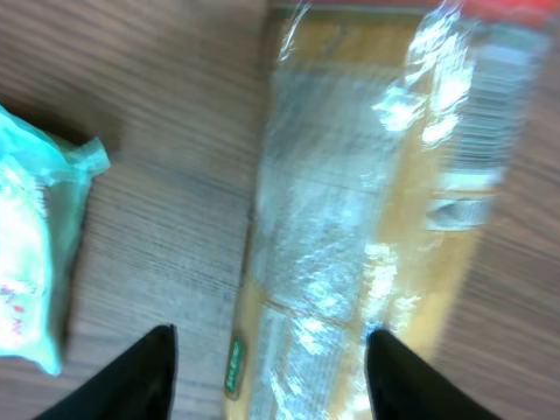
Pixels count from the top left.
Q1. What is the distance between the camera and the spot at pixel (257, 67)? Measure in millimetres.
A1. About 142 mm

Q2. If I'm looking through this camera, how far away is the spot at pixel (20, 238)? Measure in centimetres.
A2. About 13.6 cm

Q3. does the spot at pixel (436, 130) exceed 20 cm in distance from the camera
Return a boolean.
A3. False

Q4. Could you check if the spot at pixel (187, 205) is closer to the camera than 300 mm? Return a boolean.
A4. True

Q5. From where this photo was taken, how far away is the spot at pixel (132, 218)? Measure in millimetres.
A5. About 163 mm

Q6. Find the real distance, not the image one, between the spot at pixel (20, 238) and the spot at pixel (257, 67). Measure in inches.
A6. About 4.2 in

